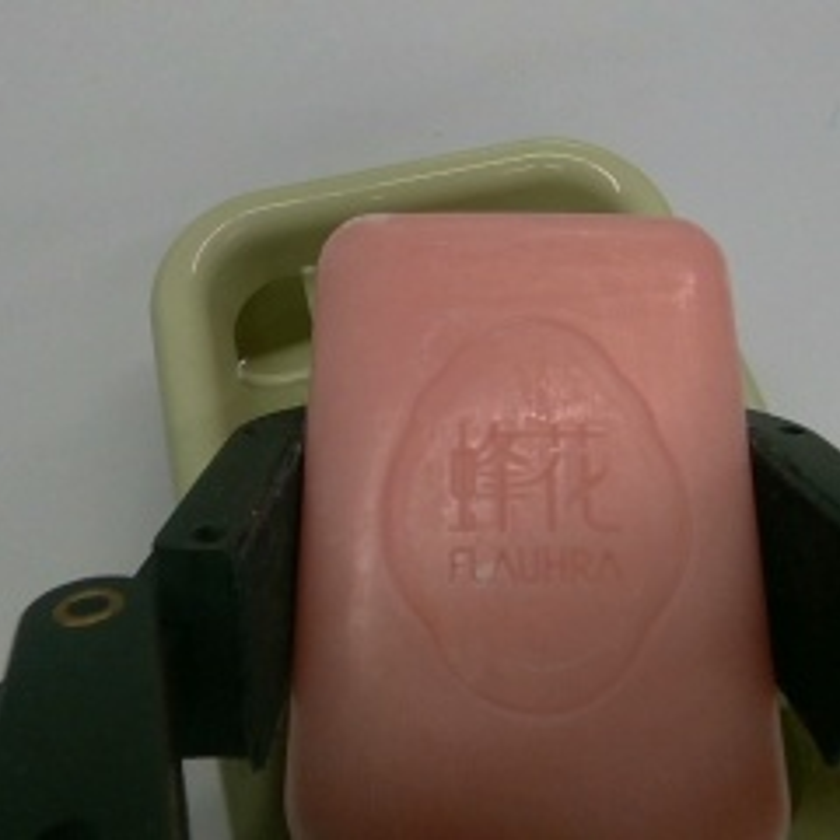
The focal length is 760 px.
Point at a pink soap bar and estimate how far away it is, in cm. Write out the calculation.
Position in the image: (533, 694)
Opposite edges: (306, 526), (754, 526)
Span in pixels = 754 − 306 = 448 px
Real span ≈ 4.6 cm
Distance from the camera = focal length × real span / span in pixels = 760 × 4.6 / 448 = 7.8 cm
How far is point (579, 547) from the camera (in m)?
0.07
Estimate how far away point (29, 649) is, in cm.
6.0
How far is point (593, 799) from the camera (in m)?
0.07
